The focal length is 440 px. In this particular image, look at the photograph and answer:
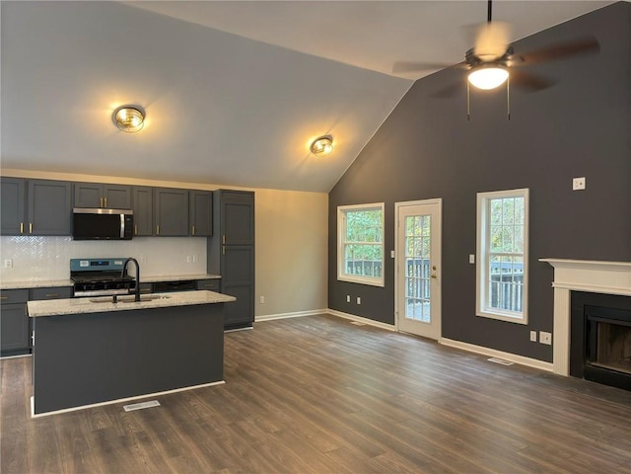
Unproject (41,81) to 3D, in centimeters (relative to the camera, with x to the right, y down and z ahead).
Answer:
(-282, -160, 452)

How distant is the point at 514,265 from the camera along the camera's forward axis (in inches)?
205

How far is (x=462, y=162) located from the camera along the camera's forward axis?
5766 millimetres

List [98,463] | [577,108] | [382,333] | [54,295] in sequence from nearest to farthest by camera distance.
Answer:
1. [98,463]
2. [577,108]
3. [54,295]
4. [382,333]

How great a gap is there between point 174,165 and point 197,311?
9.60ft

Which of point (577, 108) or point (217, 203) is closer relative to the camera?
point (577, 108)

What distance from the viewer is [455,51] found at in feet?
17.0

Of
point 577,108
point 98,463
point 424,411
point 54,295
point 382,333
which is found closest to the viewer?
point 98,463

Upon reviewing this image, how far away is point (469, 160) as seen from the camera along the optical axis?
5676 mm

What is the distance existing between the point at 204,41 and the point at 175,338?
9.90ft

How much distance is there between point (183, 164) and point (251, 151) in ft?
3.33

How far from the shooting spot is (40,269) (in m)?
5.87

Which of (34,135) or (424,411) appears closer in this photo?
(424,411)

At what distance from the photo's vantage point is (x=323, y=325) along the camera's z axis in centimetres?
720

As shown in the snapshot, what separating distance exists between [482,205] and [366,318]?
2.88 m

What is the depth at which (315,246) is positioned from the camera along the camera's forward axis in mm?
8250

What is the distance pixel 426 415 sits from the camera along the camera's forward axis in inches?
143

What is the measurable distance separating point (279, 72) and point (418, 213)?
279 cm

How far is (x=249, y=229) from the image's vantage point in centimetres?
694

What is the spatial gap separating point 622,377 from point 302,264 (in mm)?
5080

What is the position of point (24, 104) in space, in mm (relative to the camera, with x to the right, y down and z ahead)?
(-3141, -1429, 4738)

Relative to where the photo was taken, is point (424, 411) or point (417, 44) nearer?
point (424, 411)

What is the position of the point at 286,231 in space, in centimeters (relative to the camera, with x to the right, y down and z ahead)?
(-52, -10, 788)
